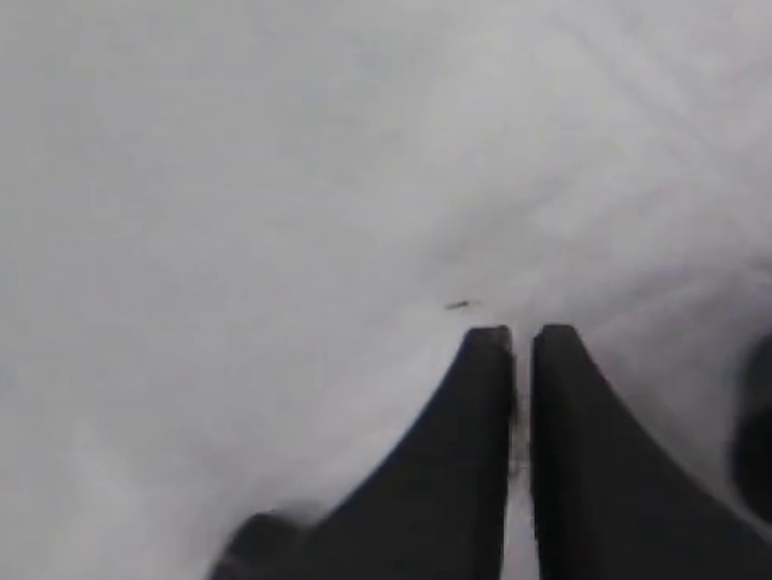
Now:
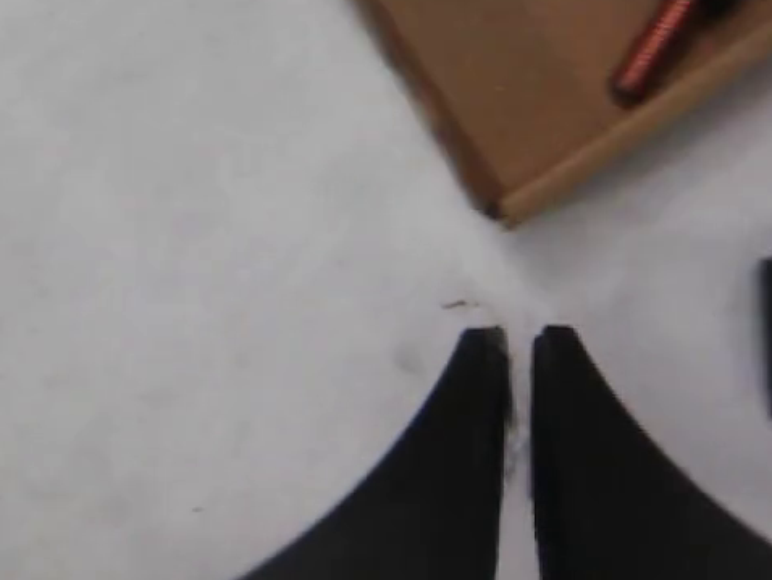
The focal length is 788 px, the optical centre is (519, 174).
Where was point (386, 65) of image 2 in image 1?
out of view
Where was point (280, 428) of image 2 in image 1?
out of view
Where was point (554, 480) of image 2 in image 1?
on the gripper
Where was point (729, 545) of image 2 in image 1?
on the gripper
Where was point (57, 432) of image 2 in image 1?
out of view
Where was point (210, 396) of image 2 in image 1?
out of view
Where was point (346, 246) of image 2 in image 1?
out of view
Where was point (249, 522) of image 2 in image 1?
out of view
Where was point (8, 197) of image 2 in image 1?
out of view
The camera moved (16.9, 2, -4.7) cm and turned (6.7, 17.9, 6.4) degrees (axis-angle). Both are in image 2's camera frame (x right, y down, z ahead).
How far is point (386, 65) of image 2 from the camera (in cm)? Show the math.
Same point in image 1: out of view, so can't triangulate
Estimated depth ≈ 18.2 cm
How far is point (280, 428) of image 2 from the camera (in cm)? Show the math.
Same point in image 1: out of view, so can't triangulate
Estimated depth ≈ 18.1 cm
